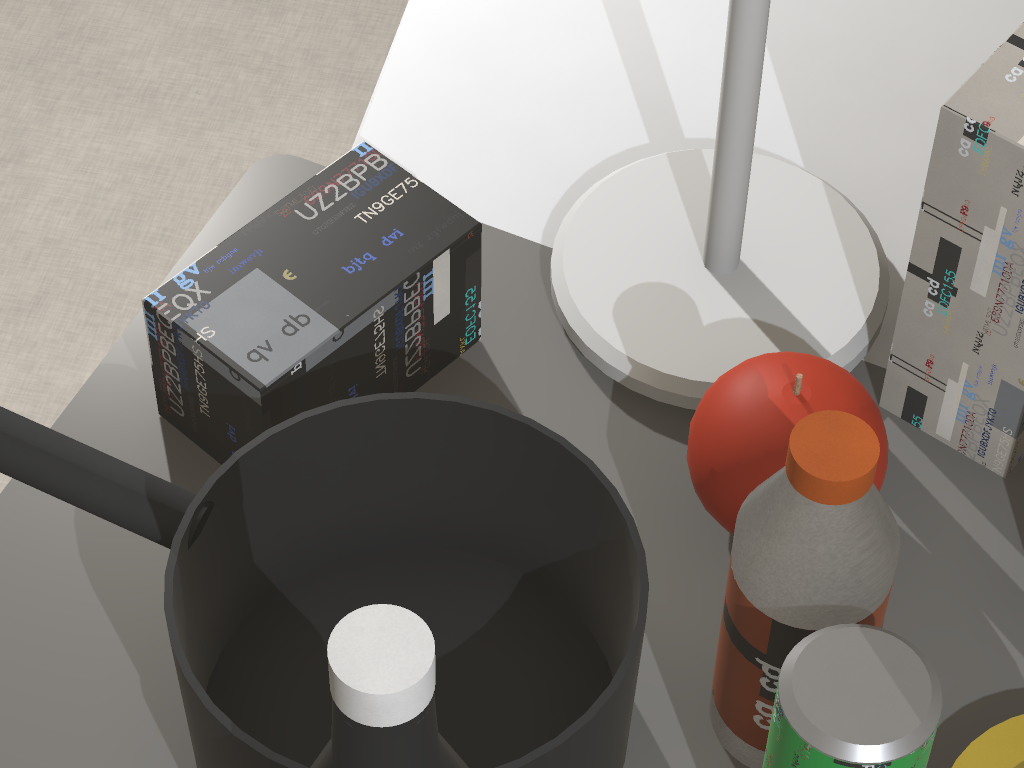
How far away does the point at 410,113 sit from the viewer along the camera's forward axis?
1.152m

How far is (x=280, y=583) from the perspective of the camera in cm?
97.4

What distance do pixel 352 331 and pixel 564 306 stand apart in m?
0.118

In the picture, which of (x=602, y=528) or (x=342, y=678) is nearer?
(x=342, y=678)

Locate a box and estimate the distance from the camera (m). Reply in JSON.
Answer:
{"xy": [316, 304], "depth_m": 0.978}

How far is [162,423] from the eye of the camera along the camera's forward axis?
1.033 meters

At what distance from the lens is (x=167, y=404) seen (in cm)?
102.2

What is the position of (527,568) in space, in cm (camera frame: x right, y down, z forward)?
(0.6, 7.3, 97.8)

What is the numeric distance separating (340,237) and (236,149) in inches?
44.97

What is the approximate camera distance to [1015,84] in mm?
916

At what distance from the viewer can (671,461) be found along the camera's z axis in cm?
102.4

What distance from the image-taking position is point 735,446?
951mm

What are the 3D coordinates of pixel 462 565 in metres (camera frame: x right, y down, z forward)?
(-0.020, 0.072, 0.984)

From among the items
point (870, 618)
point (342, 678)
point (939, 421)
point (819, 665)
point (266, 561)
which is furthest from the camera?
point (939, 421)

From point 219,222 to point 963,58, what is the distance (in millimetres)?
364

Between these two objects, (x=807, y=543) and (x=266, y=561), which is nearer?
(x=807, y=543)

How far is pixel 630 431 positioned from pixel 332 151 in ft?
3.702

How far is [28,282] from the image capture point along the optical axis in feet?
6.632
